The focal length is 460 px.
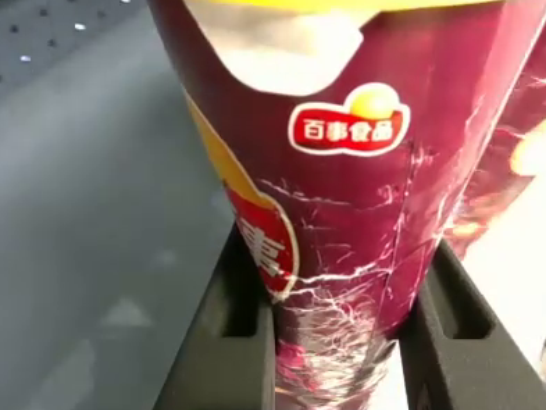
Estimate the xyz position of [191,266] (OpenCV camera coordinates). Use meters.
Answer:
(-0.047, 0.036, 0.265)

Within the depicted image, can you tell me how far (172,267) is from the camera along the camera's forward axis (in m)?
0.264

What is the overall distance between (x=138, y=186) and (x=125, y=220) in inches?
1.07

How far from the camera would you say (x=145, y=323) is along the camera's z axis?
242mm

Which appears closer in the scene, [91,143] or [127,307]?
[127,307]

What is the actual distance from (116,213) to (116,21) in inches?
7.97

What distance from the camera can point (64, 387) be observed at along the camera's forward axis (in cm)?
22.0

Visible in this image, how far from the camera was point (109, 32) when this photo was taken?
15.64 inches

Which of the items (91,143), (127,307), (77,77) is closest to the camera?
(127,307)

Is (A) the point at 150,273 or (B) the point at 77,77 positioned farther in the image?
(B) the point at 77,77

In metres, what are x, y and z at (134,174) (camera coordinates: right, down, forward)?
(-0.090, -0.020, 0.305)

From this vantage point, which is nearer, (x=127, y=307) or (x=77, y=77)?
(x=127, y=307)

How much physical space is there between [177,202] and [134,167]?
4.2 centimetres

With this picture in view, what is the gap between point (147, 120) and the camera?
338 mm

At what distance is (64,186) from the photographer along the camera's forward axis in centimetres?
29.4

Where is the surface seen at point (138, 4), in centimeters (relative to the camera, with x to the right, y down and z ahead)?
(-11.8, -17.6, 41.5)

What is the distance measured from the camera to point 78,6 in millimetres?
365

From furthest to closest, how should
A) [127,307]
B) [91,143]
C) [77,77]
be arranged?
[77,77], [91,143], [127,307]

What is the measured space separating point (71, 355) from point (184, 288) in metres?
0.064

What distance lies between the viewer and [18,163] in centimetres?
30.2

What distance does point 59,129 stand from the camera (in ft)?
1.063

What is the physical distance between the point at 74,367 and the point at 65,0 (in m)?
0.272

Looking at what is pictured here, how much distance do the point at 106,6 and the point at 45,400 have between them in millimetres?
309
